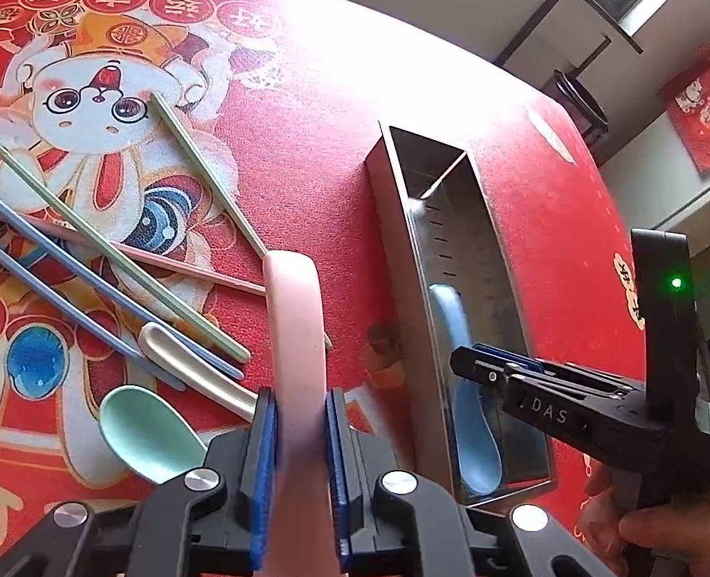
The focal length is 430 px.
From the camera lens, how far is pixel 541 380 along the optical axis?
19.6cm

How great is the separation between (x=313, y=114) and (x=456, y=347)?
0.735 ft

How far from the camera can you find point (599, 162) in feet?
6.160

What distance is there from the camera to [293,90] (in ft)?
1.149

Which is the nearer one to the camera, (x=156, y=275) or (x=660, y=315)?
(x=660, y=315)

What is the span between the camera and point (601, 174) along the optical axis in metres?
1.757

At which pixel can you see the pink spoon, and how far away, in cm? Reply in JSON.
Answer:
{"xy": [297, 453], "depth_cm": 11.0}

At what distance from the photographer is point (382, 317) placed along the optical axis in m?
0.285

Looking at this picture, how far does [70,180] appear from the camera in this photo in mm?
218

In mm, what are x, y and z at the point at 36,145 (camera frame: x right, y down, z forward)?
(-206, -96, 214)

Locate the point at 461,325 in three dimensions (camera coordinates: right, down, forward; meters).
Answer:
(0.072, 0.025, 0.284)

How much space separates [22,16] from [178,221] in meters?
0.287

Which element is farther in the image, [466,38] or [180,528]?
[466,38]

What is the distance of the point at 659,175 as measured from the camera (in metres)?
1.472

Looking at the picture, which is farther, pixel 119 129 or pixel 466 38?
pixel 466 38

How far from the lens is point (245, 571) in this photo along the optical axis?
6.4 centimetres

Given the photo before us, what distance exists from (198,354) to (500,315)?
0.705 feet

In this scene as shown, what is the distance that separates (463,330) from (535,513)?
0.217m
